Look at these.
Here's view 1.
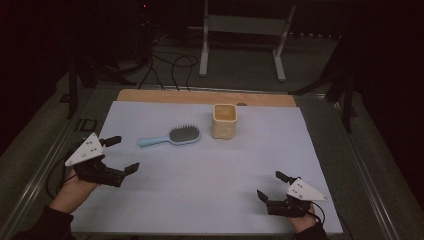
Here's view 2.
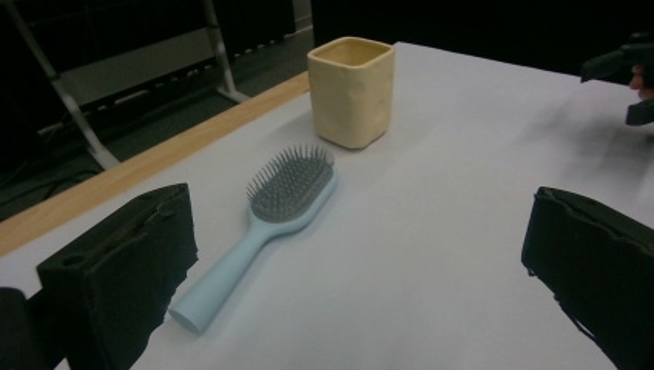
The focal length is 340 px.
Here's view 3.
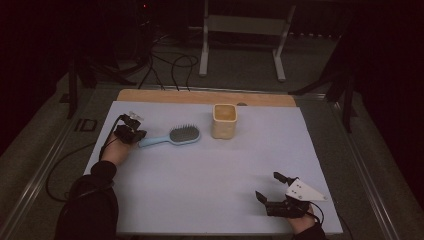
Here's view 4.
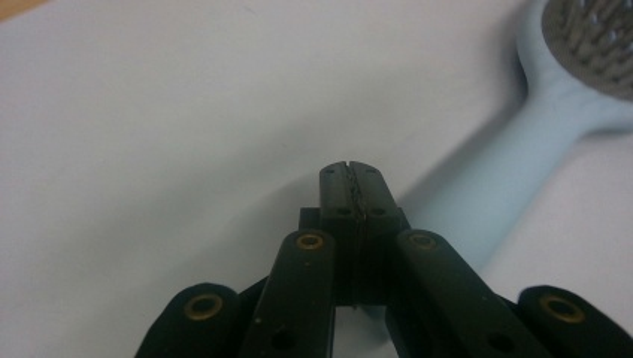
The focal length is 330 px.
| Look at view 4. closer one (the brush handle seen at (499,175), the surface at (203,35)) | the brush handle seen at (499,175) |
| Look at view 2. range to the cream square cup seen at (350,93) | 37.1 centimeters |
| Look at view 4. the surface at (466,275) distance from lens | 6.2 centimeters |
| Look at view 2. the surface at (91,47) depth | 147.6 centimeters |
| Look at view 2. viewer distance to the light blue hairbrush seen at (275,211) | 32.0 centimeters |
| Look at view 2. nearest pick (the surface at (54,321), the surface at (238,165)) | the surface at (54,321) |
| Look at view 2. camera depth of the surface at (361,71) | 35.5 centimeters |
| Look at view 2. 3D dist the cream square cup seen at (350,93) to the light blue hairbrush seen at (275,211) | 15.6 centimeters |
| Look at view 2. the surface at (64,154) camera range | 162.6 centimeters |
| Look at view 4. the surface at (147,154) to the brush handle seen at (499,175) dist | 13.5 centimeters |
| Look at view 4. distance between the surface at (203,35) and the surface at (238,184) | 8.0 centimeters |
